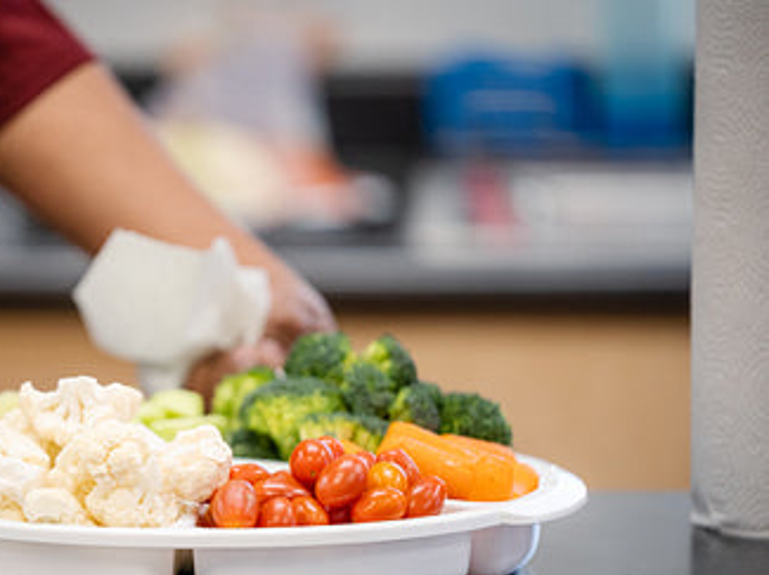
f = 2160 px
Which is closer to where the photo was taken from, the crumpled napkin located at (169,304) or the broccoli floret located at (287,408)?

the broccoli floret

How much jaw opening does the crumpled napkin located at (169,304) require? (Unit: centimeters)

~9.4 centimeters

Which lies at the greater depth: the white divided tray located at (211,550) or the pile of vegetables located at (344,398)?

the pile of vegetables

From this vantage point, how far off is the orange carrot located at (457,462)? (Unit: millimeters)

~1068 millimeters

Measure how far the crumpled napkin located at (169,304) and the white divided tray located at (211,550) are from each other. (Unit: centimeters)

~42.3 centimeters

